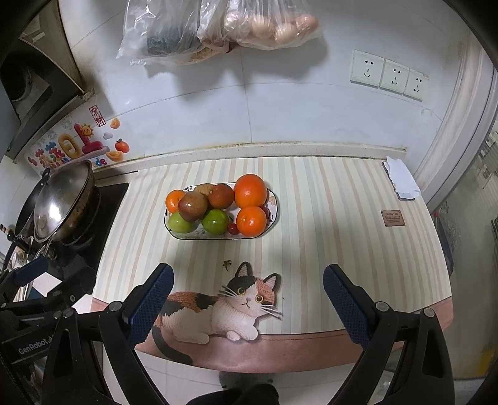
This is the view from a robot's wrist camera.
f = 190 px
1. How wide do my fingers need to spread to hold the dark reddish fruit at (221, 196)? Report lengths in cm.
5.4 centimetres
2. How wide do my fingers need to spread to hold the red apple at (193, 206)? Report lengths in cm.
5.7 centimetres
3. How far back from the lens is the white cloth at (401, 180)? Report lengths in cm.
43.4 centimetres
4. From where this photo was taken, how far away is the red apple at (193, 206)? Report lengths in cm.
36.8 centimetres
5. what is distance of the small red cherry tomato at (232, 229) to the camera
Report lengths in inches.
15.9 inches
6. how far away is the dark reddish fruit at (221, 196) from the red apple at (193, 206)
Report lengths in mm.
60 millimetres
